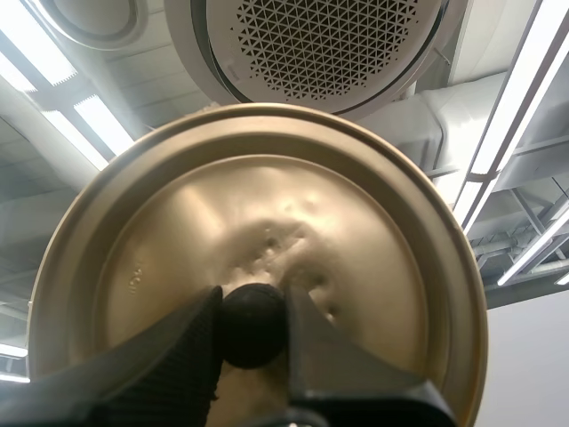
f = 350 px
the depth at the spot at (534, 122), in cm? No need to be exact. 198 cm
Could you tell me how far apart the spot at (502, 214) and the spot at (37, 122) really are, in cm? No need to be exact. 415 cm
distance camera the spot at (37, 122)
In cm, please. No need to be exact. 146 cm
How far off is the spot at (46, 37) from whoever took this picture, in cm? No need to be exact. 105 cm
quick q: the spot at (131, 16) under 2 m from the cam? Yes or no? Yes
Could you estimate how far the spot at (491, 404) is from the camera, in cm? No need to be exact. 41 cm
